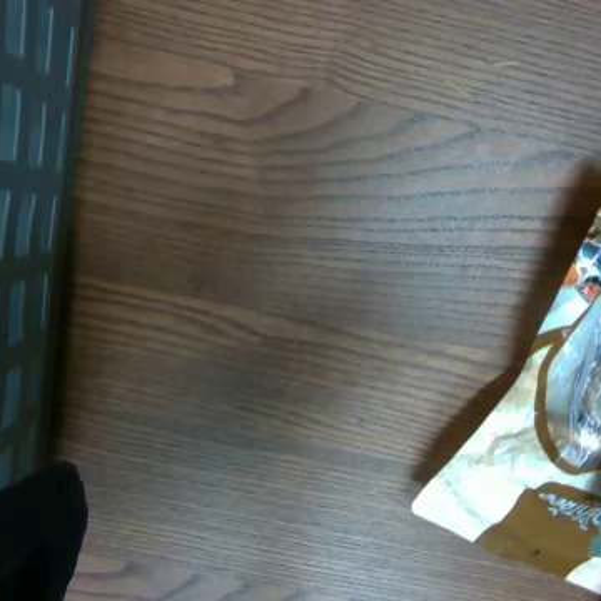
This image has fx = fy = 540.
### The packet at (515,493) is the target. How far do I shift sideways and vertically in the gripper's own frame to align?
Right 0.083 m / down 0.151 m

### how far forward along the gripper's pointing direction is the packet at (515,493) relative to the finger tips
0.148 m

